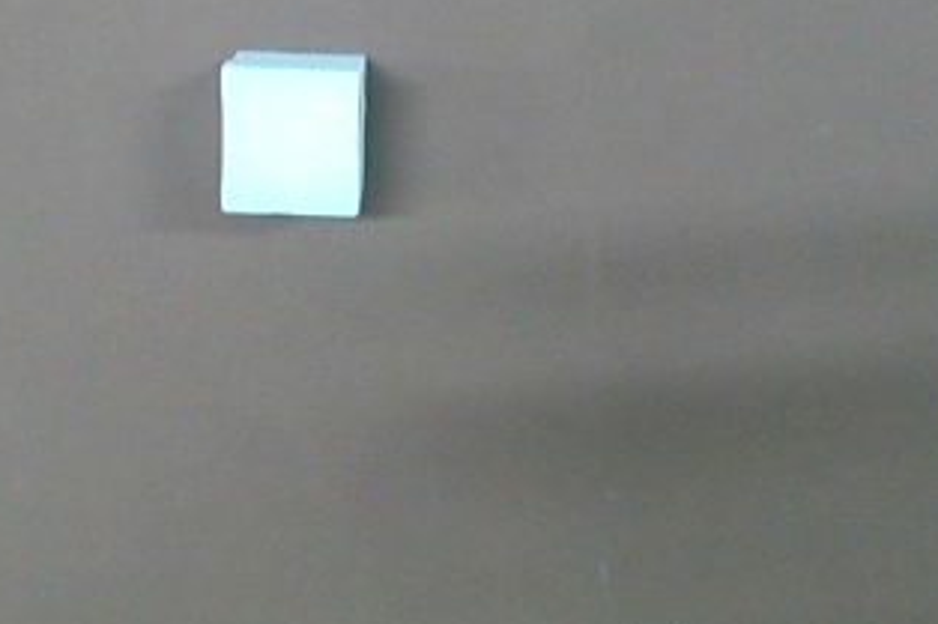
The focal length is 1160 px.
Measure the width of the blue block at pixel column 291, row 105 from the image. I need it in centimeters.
roughly 5.8 cm
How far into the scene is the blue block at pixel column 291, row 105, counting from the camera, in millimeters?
roughly 482 mm
